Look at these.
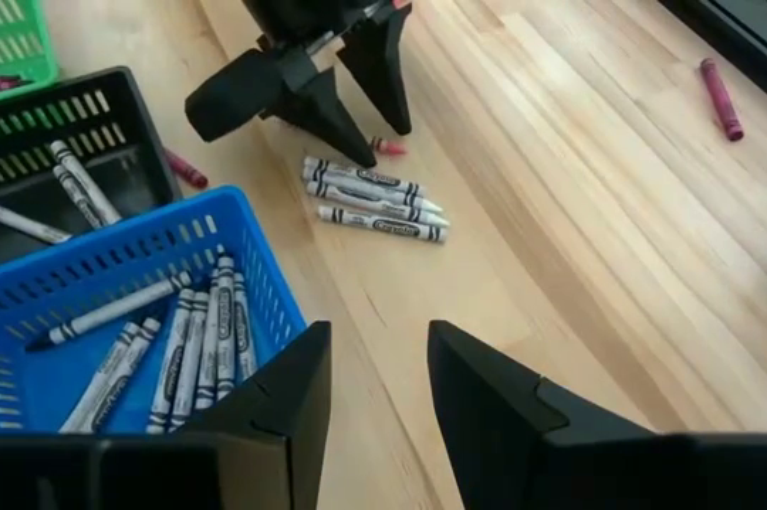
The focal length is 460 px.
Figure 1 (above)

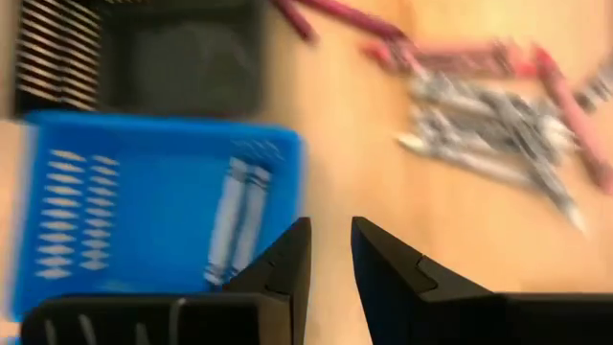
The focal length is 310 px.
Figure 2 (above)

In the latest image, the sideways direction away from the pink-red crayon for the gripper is left.
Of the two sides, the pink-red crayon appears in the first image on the right.
